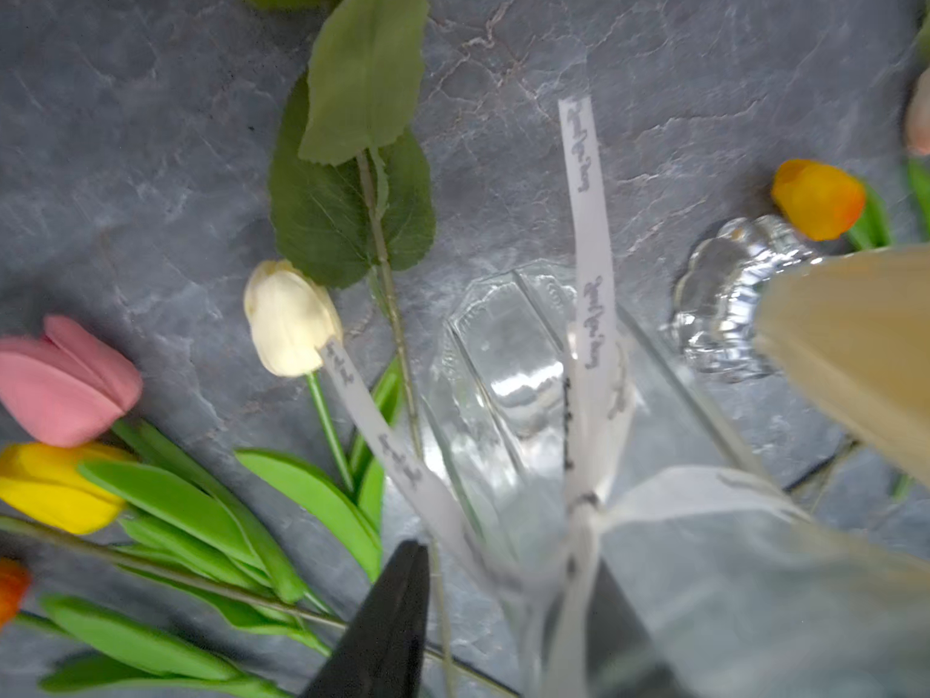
Question: If the white tulip at (289, 308) were removed, would the number of items to the right of the gripper, from the camera's view, go down?
Answer: no

Question: To keep the white tulip at (289, 308) in the shot while discarding one half, right or left, which half goes?
Answer: right

